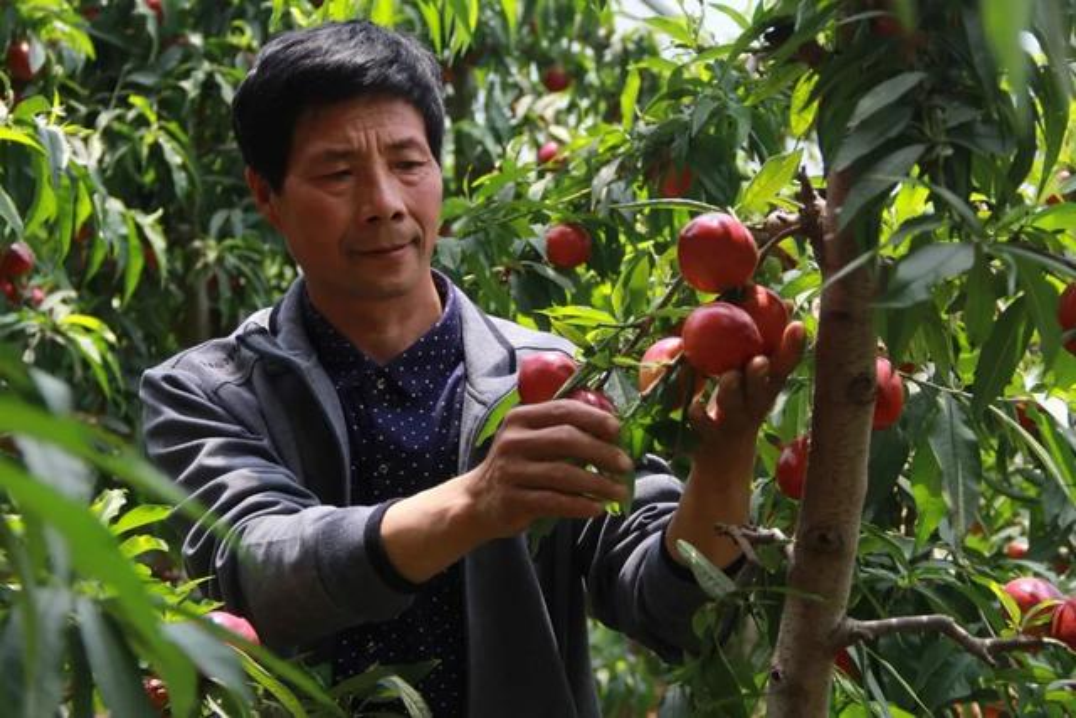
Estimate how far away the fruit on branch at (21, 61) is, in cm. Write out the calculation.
Endpoints: (15, 41), (24, 82)
True span ≈ 7.0 cm
Apparent span = √((24 - 15)² + (82 - 41)²) = 42 px
Focal length ≈ 1810 px
Depth = focal length × true span / apparent span = 1810 × 7.0 / 42 = 301.7 cm
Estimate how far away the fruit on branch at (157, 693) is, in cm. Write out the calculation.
Endpoints: (148, 676), (165, 709)
True span ≈ 2.6 cm
Apparent span = √((165 - 148)² + (709 - 676)²) = 37 px
Depth = focal length × true span / apparent span = 1810 × 2.6 / 37 = 127.2 cm
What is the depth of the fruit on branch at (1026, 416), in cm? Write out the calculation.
Endpoints: (1020, 400), (1035, 437)
True span ≈ 4.0 cm
Apparent span = √((1035 - 1020)² + (437 - 400)²) = 40 px
Depth = focal length × true span / apparent span = 1810 × 4.0 / 40 = 181.0 cm
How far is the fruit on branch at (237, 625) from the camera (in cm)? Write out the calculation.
Endpoints: (207, 615), (260, 643)
True span ≈ 4.4 cm
Apparent span = √((260 - 207)² + (643 - 615)²) = 60 px
Depth = focal length × true span / apparent span = 1810 × 4.4 / 60 = 132.7 cm
